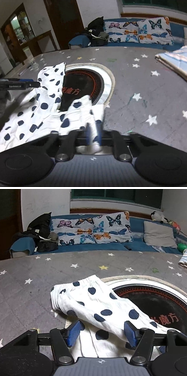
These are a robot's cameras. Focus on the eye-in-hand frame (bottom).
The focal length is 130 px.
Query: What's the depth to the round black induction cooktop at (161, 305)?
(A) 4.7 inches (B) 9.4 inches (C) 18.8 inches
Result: B
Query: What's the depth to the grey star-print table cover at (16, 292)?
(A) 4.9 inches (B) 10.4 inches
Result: B
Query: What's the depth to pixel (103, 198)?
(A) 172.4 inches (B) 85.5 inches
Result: B
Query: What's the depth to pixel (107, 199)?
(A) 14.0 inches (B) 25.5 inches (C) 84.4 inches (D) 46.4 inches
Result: C
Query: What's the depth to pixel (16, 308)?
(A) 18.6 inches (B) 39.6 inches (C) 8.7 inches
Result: C
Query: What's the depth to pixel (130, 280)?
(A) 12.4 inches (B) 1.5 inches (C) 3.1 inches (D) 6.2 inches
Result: A
